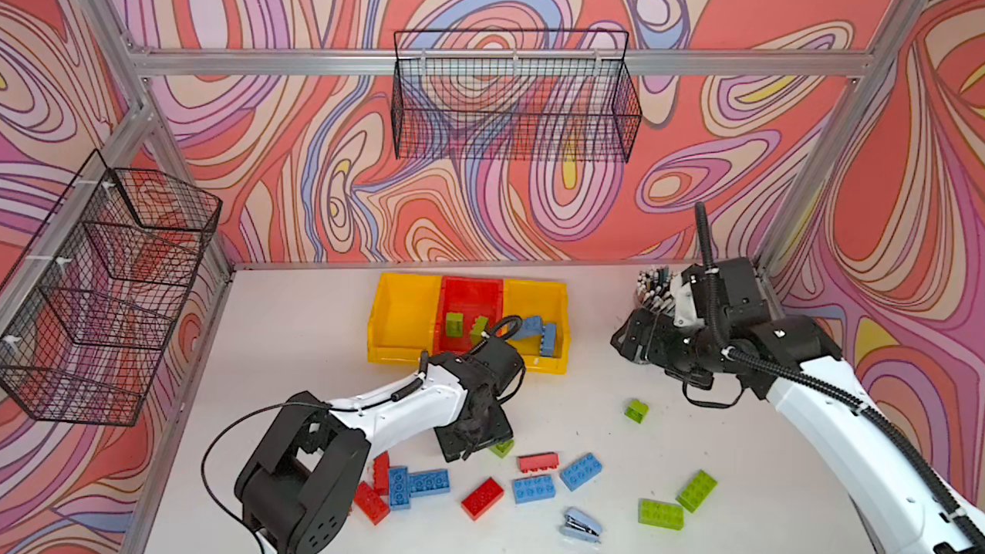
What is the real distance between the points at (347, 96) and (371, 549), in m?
0.762
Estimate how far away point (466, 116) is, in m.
1.049
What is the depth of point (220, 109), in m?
1.010
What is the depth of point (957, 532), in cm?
41.7
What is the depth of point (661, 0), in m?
0.891
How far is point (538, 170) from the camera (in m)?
1.121
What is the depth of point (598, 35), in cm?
93.3
